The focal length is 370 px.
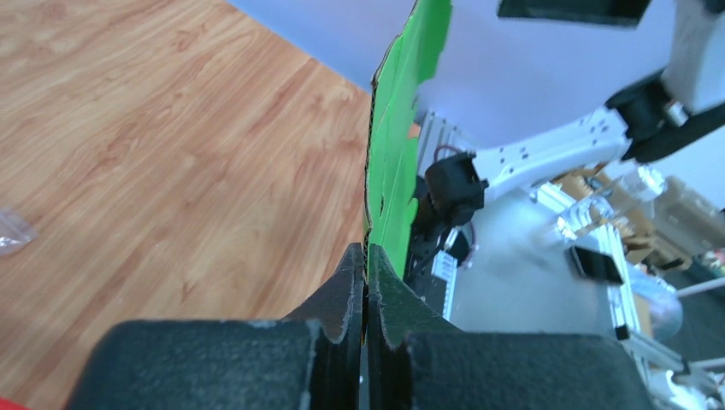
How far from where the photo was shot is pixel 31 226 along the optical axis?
364 mm

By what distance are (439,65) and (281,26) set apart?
1.093 ft

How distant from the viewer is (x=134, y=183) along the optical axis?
43.6 cm

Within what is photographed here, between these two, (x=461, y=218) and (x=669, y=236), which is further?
(x=669, y=236)

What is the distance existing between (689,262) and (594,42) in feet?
6.961

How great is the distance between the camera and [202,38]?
0.609m

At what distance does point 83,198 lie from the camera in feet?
1.317

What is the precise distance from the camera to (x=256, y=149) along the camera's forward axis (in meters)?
0.544

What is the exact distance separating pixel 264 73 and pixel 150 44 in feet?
0.566

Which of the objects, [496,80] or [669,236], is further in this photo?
[669,236]

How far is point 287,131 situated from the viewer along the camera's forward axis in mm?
593

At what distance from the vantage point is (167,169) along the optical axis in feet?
1.525

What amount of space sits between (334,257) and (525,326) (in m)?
0.348

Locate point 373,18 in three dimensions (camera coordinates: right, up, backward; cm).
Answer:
(0.7, 36.2, -70.0)

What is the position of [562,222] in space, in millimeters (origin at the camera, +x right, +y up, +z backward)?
(429, -31, -814)

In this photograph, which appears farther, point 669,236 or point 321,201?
point 669,236

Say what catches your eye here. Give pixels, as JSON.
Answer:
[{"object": "sheet", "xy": [396, 145]}]

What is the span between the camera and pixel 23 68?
443mm
